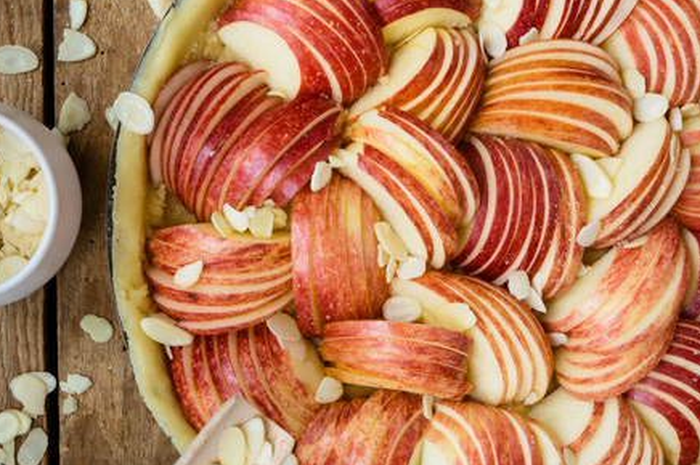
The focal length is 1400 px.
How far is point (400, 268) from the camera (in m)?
0.52
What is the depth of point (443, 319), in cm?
51.9
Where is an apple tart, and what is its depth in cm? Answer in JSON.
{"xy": [484, 215], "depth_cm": 52.2}
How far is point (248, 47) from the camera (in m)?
0.53
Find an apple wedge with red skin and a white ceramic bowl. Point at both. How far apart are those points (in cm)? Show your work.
Apple wedge with red skin: pixel (620, 315), depth ≈ 52.6 cm
White ceramic bowl: pixel (56, 204), depth ≈ 52.2 cm
Offset across the image ≈ 21.5 cm
Depth offset = 52.6 - 52.2 = 0.4 cm
Straight-line distance = √(offset across the image² + depth offset²) = √(21.5² + 0.4²) = 21.5 cm
